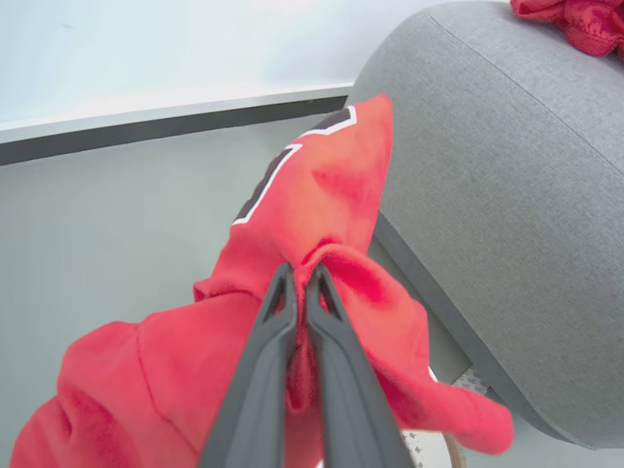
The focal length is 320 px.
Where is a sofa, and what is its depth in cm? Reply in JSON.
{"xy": [528, 228], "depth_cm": 31.5}
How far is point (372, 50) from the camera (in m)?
0.690
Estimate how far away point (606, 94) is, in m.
0.297
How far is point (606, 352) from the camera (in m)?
0.289
